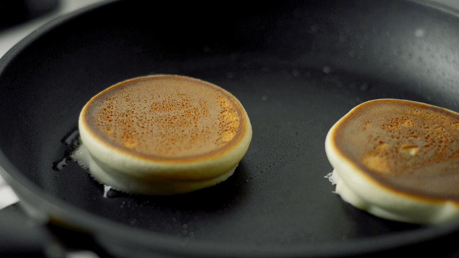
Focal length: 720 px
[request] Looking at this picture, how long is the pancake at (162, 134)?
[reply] Maybe 0.088 m.
